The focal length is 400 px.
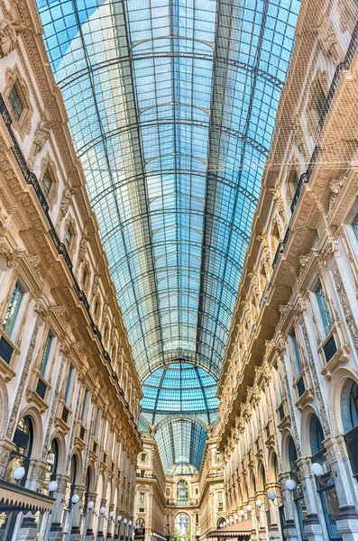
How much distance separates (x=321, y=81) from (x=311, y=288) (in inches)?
340

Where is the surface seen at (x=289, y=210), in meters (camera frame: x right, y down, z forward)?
(5.68, -3.09, 20.45)

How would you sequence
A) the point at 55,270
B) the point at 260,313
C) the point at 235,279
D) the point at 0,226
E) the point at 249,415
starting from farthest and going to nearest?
the point at 235,279
the point at 249,415
the point at 260,313
the point at 55,270
the point at 0,226

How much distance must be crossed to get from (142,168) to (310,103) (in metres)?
22.0

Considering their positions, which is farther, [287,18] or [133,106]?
[133,106]

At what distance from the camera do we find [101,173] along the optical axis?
3431cm

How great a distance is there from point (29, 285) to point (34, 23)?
10998mm

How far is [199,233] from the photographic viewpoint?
154 ft

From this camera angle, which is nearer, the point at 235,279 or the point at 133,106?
the point at 133,106

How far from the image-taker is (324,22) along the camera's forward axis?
15.4 metres

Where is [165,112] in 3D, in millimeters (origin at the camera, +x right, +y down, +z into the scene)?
(-1149, -13447, 33688)

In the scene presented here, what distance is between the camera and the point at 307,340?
17.1m

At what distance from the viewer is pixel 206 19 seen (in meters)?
25.9

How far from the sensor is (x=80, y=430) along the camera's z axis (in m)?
24.0

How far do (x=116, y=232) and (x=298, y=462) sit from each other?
29.4m

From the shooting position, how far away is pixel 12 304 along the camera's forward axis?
1581 centimetres

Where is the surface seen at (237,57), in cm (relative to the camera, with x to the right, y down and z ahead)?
(390, -1419, 2638)

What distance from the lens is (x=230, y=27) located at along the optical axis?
25.1m

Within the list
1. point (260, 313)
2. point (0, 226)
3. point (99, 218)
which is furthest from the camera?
point (99, 218)

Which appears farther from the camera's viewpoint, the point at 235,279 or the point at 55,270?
the point at 235,279

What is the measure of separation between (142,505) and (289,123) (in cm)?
6659

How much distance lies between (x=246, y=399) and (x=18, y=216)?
2449 centimetres

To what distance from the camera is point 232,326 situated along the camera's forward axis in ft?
126
